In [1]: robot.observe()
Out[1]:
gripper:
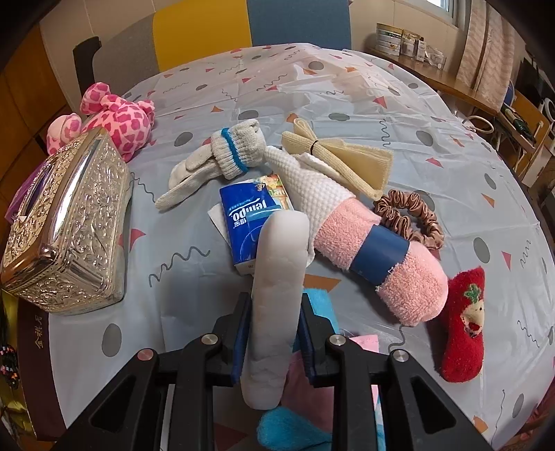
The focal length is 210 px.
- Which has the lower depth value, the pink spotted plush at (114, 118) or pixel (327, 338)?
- Pixel (327, 338).
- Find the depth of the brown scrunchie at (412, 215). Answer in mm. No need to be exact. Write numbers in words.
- One hundred sixty-eight millimetres.
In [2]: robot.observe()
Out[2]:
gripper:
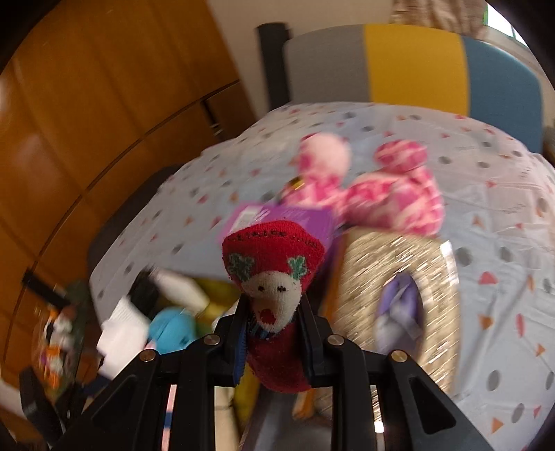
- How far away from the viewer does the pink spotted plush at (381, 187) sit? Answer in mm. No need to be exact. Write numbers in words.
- Two hundred thirty-two millimetres.
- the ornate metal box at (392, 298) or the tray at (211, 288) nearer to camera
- The ornate metal box.
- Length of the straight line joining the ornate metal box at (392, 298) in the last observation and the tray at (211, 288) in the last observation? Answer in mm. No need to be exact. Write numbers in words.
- Two hundred twenty-four millimetres.
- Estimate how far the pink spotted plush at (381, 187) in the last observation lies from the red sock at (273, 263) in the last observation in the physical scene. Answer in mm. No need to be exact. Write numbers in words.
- Two hundred seven millimetres.
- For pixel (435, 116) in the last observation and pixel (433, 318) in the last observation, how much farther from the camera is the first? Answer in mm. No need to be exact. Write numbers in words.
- Two hundred ninety millimetres.
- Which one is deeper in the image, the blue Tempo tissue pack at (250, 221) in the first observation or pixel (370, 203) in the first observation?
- Pixel (370, 203) in the first observation.
